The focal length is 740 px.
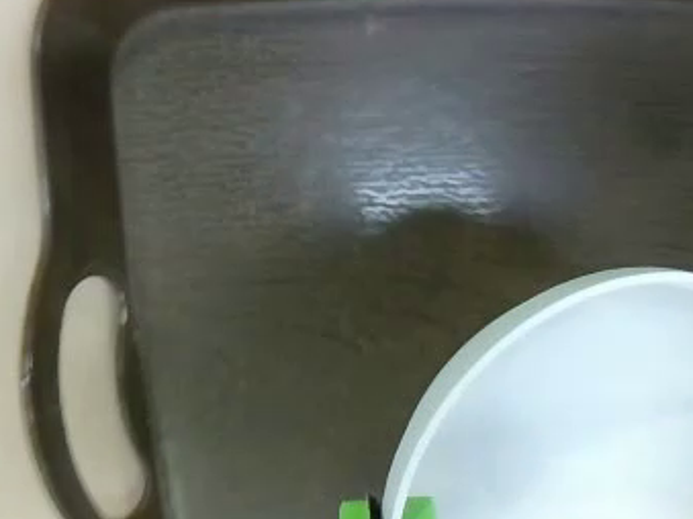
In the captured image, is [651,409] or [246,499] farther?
[246,499]

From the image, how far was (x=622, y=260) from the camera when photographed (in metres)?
0.254

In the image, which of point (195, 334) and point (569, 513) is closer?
point (569, 513)

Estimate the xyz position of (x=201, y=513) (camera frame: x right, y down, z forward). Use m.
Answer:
(-0.052, 0.091, 0.251)

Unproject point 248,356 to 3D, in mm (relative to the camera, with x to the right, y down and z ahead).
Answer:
(-33, 32, 243)

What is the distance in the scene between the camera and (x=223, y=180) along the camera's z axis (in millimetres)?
232

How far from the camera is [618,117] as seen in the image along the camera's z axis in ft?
0.814

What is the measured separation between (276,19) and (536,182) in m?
0.102

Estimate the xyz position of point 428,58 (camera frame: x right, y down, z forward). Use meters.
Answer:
(0.026, -0.065, 0.233)

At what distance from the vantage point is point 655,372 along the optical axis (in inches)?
6.36

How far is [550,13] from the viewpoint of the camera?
237mm

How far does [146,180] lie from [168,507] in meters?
0.115

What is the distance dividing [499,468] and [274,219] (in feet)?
0.368

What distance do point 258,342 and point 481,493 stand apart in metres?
0.104

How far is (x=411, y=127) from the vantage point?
0.236 m

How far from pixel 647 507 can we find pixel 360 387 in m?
0.109

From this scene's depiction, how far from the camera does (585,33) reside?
0.241 meters

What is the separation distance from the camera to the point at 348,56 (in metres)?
0.228

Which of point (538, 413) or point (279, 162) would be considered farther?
point (279, 162)

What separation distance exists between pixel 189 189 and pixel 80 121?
0.041 m

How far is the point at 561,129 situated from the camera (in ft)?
0.804
